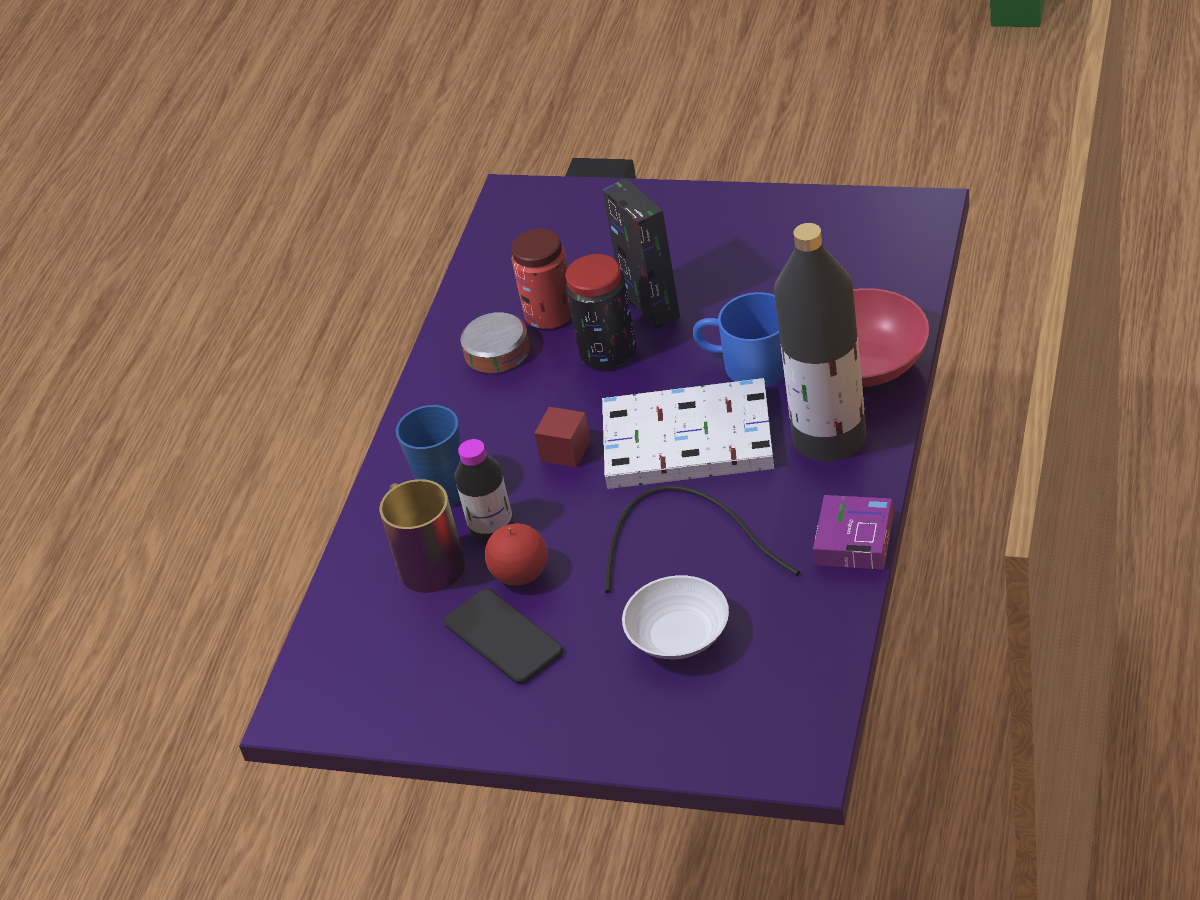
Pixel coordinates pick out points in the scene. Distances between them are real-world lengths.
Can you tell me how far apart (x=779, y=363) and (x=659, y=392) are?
5.90 inches

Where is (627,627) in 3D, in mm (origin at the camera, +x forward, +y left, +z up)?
(2501, -30, -195)

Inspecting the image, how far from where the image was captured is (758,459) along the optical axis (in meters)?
2.674

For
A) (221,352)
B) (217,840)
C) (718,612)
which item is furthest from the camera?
(221,352)

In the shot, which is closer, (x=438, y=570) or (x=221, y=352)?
(x=438, y=570)

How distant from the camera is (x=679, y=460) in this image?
2.688 m

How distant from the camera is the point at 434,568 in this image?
2.599m

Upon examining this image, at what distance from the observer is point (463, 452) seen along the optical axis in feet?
8.519

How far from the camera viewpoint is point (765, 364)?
2.765 metres

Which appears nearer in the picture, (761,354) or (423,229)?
(761,354)

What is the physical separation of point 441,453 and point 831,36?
8.021 ft

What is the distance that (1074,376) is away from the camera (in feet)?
7.799

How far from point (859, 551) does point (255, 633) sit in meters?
1.568

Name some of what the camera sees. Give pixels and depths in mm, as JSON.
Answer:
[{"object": "bottle", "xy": [820, 350], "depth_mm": 2561}, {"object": "cup", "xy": [432, 446], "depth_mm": 2637}]

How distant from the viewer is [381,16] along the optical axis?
514.6 cm

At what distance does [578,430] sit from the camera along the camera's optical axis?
107.24 inches

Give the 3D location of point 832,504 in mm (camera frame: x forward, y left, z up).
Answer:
(2591, -264, -62)

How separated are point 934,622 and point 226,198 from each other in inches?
74.32
